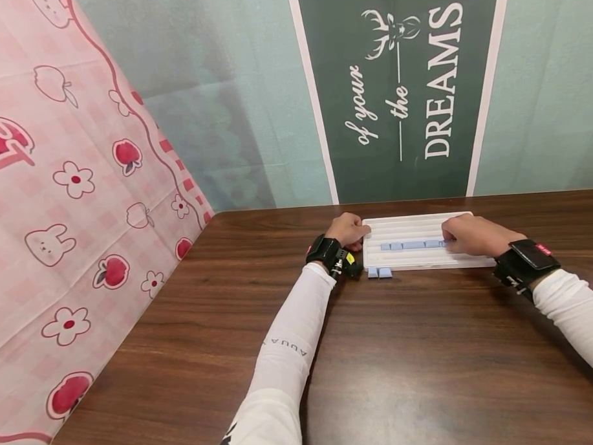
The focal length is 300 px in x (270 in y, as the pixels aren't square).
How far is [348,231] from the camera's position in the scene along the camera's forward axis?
1.842ft

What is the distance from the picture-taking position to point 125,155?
598 millimetres

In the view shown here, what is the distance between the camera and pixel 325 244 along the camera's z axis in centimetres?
51.1

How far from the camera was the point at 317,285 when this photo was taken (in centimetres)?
47.1

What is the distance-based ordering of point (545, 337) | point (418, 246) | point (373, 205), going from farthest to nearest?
point (373, 205)
point (418, 246)
point (545, 337)

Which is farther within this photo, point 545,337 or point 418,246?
point 418,246

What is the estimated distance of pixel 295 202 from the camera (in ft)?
2.573

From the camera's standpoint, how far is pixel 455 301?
461 millimetres

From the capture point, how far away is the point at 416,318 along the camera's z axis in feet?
1.483

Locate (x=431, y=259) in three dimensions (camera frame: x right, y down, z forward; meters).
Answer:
(0.247, 0.076, 0.528)

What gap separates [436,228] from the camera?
23.19 inches

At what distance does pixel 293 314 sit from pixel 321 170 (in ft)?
1.309

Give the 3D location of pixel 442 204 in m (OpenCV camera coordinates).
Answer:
(0.345, -0.047, 0.679)

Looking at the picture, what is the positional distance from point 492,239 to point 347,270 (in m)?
0.240

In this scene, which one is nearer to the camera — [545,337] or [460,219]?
[545,337]

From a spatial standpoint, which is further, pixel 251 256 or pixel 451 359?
pixel 251 256

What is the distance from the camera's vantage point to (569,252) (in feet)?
1.593

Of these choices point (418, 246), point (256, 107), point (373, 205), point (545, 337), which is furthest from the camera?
point (373, 205)

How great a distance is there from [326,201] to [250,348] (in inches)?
16.79

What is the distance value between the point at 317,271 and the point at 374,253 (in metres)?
0.146

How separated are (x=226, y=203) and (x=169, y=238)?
0.191 meters

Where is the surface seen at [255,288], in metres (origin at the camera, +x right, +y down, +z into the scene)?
(-0.079, 0.142, 0.584)

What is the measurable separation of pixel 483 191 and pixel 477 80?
0.266m
